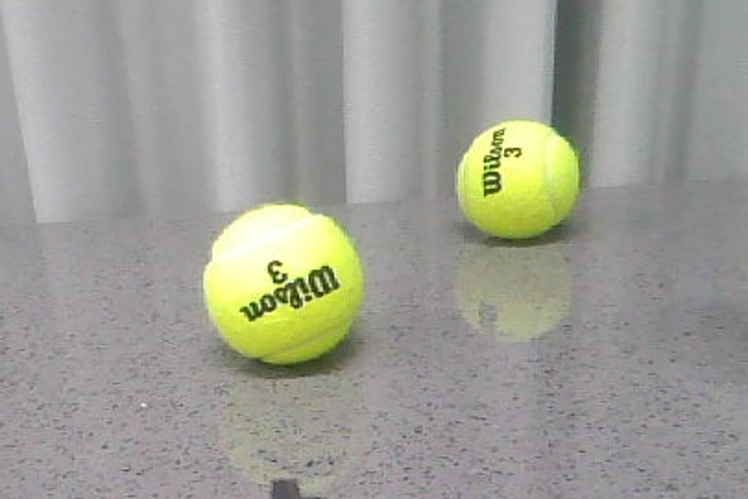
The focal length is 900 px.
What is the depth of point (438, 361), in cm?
38.3
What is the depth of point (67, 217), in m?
0.665
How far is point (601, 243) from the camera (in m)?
0.515
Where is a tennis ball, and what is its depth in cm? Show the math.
Position in the image: (283, 276)
Opposite edges: (283, 204), (283, 363)
Size in the image = 363 - 204 = 159 px
Physical size: about 6.6 cm
Distance from the camera = focal length * physical size / size in the image = 900 * 6.6 / 159 = 37.4 cm
